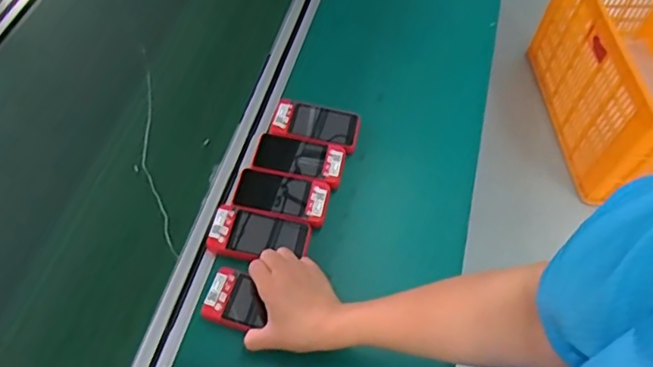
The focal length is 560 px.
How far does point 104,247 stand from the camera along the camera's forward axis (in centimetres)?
78.1

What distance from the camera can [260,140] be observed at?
0.775m

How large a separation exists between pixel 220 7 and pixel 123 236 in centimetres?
41.8

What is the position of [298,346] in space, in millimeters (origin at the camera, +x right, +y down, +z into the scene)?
(-29, 168, 584)

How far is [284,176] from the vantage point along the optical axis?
0.744 metres

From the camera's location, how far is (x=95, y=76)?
828 mm

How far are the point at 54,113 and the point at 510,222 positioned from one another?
1631 millimetres

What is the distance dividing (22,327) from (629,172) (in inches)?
56.79

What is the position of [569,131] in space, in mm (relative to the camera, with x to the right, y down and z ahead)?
(736, -157, 1711)

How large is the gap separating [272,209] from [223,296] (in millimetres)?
128

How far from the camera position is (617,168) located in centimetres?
153.3

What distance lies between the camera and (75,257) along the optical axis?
2.520 feet

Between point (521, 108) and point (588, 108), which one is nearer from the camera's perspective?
point (588, 108)

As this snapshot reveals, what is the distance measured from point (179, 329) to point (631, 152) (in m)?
1.309

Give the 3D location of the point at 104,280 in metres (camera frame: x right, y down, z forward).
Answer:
(-0.302, 0.132, 0.770)

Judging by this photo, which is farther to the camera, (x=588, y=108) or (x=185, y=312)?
(x=588, y=108)

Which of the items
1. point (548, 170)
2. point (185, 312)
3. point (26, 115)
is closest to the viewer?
point (185, 312)

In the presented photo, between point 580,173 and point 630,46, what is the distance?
0.728 meters

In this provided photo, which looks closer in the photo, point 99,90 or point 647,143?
point 99,90

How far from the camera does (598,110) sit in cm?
158.0

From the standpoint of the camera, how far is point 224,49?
915 millimetres

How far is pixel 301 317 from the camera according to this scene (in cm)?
57.5

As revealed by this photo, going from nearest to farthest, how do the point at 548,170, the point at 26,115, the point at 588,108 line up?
the point at 26,115
the point at 588,108
the point at 548,170
